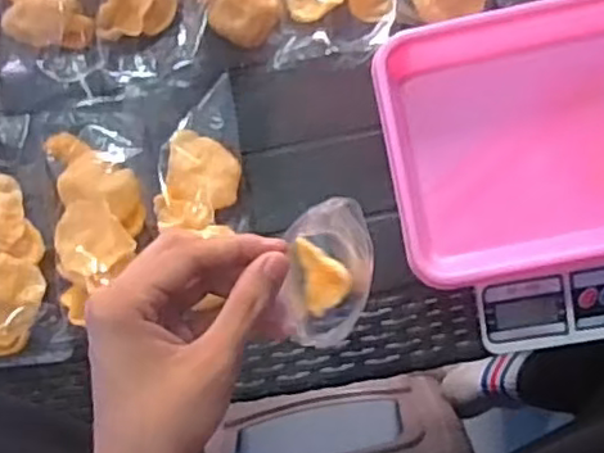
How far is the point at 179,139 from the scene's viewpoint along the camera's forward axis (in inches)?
24.43

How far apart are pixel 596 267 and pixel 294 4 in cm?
30.5

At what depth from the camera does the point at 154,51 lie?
628 mm

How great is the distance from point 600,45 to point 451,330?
0.752 ft

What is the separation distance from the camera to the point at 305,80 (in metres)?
0.637

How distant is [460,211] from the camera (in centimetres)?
59.0

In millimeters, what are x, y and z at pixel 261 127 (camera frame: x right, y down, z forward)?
(-33, -76, 635)

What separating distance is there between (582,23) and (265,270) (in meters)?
0.337

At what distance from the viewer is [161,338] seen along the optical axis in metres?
0.361

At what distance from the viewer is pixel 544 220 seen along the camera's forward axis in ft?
1.928

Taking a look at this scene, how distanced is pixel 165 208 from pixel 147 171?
0.037 metres

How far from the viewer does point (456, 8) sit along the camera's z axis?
62.6 cm

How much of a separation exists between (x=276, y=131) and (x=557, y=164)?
213 mm

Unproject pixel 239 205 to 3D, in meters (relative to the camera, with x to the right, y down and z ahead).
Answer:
(-0.051, -0.015, 0.631)

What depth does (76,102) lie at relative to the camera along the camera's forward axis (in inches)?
25.04

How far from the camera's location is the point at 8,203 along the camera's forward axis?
24.41 inches

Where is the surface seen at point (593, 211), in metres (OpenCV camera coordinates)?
(0.208, -0.009, 0.584)

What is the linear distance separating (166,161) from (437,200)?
21.1 centimetres
